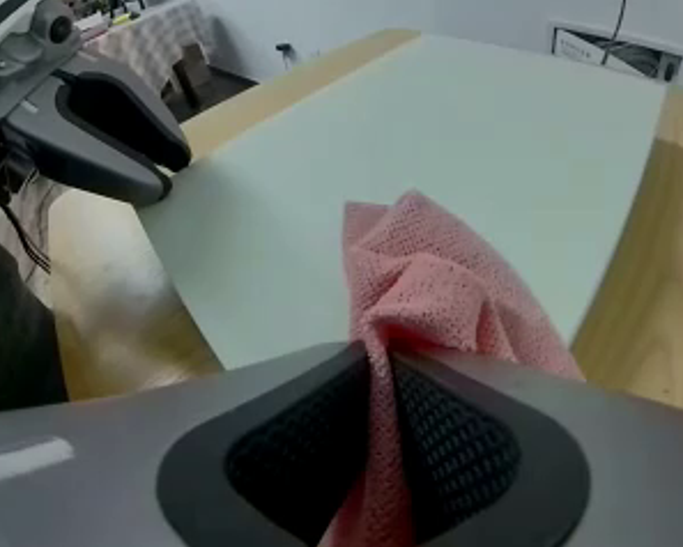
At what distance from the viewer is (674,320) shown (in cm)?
14.7

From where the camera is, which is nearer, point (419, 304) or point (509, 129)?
point (419, 304)

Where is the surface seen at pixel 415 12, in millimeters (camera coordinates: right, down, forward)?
(230, -838, 895)

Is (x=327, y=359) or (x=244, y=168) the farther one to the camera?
(x=244, y=168)

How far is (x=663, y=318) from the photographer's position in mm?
150

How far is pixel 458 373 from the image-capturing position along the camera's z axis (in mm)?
94

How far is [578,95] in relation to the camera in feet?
0.610

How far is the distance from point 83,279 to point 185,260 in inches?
6.75

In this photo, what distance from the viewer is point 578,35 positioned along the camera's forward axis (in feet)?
1.695

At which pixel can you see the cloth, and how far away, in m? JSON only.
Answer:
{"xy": [431, 283], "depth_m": 0.120}

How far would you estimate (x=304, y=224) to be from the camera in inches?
6.67

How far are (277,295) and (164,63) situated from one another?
2.232 meters

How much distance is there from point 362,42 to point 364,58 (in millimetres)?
83

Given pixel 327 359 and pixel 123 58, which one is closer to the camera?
pixel 327 359

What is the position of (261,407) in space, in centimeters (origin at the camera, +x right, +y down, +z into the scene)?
(-1.7, 2.9, 7.7)

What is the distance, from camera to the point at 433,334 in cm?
11.3

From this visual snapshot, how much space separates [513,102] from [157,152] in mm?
253

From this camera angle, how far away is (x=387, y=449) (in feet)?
0.363
